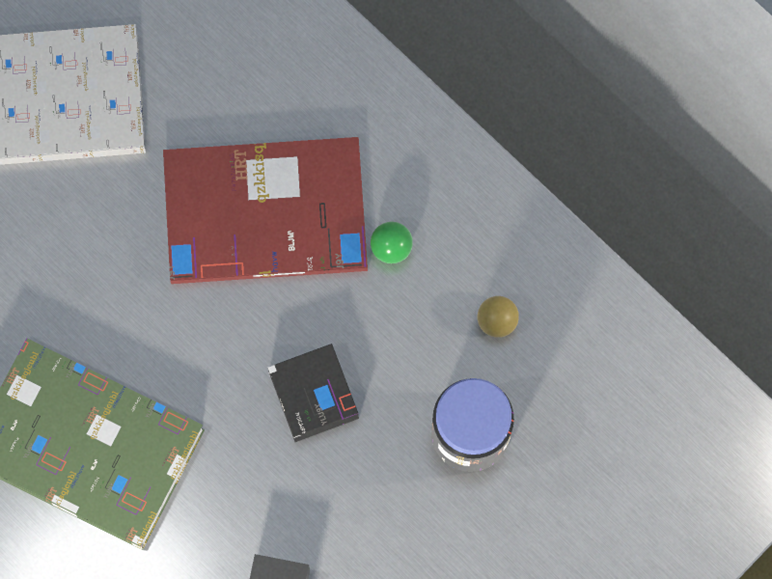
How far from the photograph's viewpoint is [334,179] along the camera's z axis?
3022 millimetres

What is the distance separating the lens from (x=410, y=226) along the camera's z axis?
302.9 cm

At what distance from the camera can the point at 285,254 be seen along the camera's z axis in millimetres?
3006

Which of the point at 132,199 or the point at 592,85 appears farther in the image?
the point at 592,85

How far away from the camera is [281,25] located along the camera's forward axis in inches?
121.01

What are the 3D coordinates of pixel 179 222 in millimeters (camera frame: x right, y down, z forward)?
(-214, -69, 3013)

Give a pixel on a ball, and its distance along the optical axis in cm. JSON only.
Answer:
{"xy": [498, 317], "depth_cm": 296.6}

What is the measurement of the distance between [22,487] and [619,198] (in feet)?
3.368

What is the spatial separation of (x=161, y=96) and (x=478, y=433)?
1.677 feet

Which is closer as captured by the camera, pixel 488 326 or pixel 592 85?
pixel 488 326

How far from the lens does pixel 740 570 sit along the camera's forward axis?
2956 millimetres

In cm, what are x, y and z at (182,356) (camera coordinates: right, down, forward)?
(-20.9, 6.9, 300.0)

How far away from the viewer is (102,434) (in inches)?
116.12

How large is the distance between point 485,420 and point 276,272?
0.289 m

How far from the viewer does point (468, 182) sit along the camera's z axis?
3039 mm

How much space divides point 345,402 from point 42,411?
1.010 ft

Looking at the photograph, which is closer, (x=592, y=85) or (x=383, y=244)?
(x=383, y=244)

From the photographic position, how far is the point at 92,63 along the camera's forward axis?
3039 millimetres
